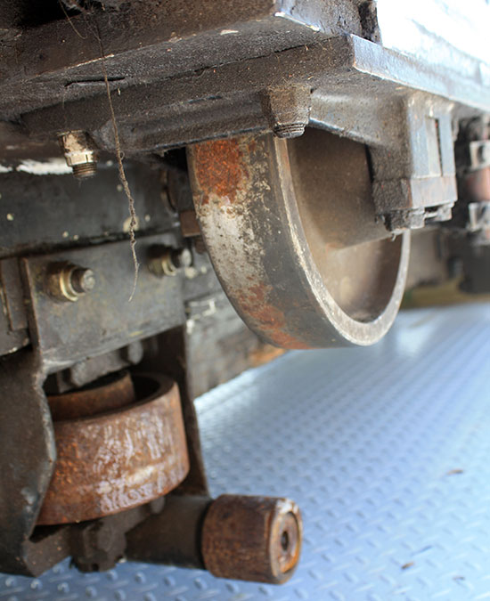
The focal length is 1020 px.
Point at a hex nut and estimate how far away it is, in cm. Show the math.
Location: (69, 281)
Edge pixels: (45, 281), (94, 281)
Size in the image = 94 - 45 = 49 px
True size ≈ 4.6 cm
Depth = focal length · true size / size in the image = 1020 · 4.6 / 49 = 95.8 cm
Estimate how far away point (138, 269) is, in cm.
107.7
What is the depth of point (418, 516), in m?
1.255
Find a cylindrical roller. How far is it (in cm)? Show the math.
Location: (118, 456)
Edge pixels: (37, 522), (180, 404)
Size in the image = √((180 - 37)² + (522 - 404)²) = 185 px
True size ≈ 18.4 cm
Depth = focal length · true size / size in the image = 1020 · 18.4 / 185 = 101.4 cm
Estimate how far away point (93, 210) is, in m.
1.057
